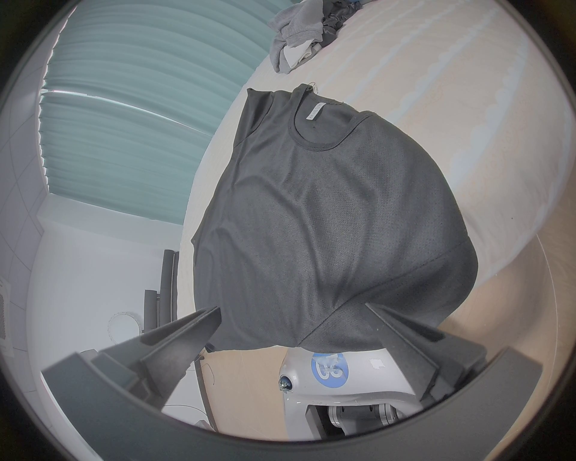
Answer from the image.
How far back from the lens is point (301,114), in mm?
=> about 211 mm
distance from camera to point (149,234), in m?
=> about 1.871 m
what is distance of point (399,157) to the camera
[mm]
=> about 99 mm
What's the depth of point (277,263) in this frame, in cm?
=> about 18.4 cm
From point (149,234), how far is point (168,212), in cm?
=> about 46.1 cm
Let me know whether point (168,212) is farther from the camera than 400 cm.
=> no
